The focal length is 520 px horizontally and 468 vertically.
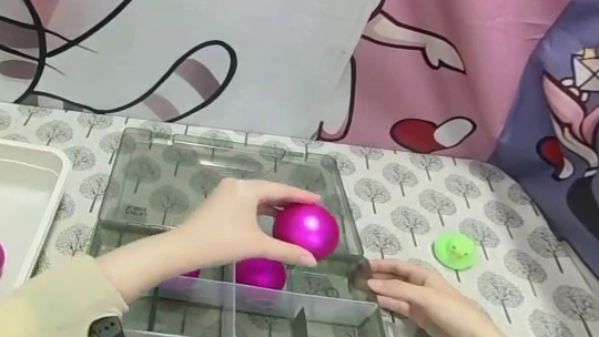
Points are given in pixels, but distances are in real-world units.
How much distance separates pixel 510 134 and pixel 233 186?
1.600 ft

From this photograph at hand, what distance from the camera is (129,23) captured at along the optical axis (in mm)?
601

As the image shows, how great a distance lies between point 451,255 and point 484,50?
10.88 inches

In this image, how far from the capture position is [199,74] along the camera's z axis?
679 mm

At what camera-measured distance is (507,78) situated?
0.728 metres

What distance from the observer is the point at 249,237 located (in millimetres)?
420

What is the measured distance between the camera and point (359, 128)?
0.802 m

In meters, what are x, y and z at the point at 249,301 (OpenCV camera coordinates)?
(-0.051, 0.147, 0.535)

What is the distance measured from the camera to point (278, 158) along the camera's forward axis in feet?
2.458

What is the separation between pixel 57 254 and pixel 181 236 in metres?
0.227

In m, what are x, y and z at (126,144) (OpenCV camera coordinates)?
(-0.235, -0.035, 0.680)

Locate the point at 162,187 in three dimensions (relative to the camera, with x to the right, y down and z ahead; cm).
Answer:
(-17.3, 2.8, 64.6)

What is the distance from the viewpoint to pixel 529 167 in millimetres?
814

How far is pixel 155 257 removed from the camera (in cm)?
38.4

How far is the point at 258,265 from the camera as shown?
1.842 feet
